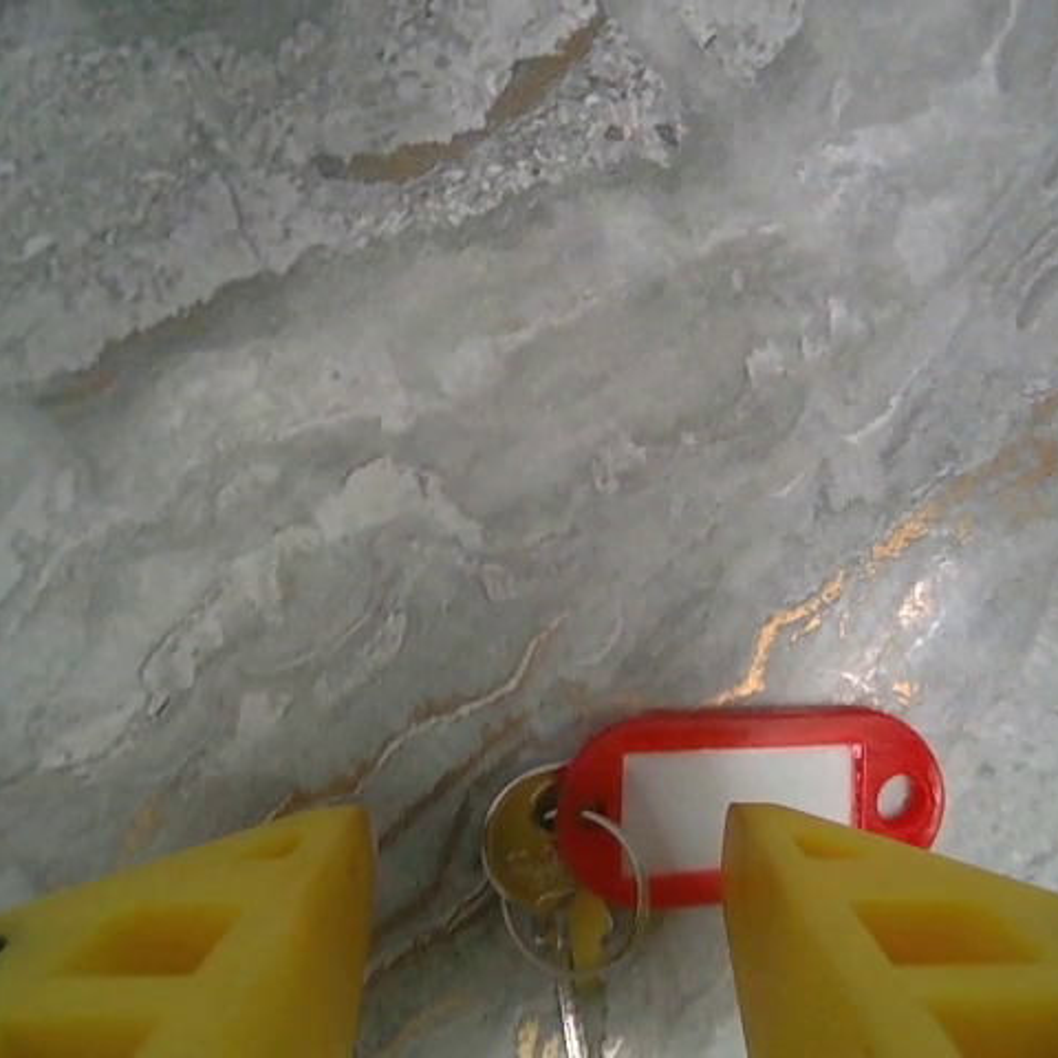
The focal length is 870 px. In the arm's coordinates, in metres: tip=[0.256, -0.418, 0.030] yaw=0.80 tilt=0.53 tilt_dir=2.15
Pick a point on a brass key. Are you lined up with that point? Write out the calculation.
Brass key: pixel (525, 836)
Where the gripper would land: (537, 837)
Error right in the picture ~ -0.001 m
Error up in the picture ~ 0.000 m
Picture right, in the arm's axes = (cos(yaw), sin(yaw)) = (cos(0.80), sin(0.80)) = (0.697, 0.717)
Picture up, in the arm's axes = (-sin(yaw), cos(yaw)) = (-0.717, 0.697)
Move = error right * picture right + error up * picture up = -0.001 * (0.697, 0.717) + 0.000 * (-0.717, 0.697) = (-0.001, -0.001) m
New position = tip + move = (0.256, -0.418) + (-0.001, -0.001) = (0.255, -0.419) m
Distance to move = sqrt((-0.001)**2 + (-0.001)**2) = 0.001 m
Lined up (within 0.02 m)? 0.001 < 0.02, so yes
